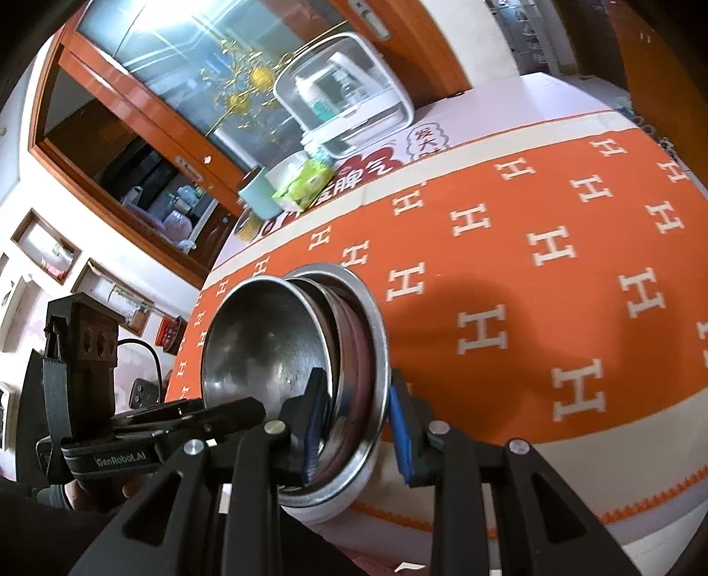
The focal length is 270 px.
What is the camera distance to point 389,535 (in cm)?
17.4

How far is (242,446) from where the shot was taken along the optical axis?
0.07 meters

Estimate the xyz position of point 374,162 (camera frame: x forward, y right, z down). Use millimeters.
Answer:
(528, 42, -308)

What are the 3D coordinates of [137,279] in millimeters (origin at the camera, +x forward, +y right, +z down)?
(1408, -1491, -174)

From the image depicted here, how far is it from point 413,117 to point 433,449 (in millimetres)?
666

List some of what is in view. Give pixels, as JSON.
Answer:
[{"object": "white clear-lidded container", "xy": [349, 97]}]

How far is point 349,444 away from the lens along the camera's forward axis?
0.329ft

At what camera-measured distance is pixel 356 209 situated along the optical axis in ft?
1.50

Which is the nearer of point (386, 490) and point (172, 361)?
point (386, 490)

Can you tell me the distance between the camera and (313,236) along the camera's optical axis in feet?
1.63

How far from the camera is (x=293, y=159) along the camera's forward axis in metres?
0.58

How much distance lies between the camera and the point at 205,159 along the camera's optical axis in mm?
765

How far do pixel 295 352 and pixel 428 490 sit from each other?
0.532 ft

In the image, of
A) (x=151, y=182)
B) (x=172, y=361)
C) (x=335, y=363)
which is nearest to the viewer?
(x=335, y=363)

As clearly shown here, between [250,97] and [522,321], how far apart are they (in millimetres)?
892

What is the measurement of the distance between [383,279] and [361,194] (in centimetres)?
22.5

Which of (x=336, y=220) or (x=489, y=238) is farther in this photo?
(x=336, y=220)

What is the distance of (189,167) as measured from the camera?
2.689 ft
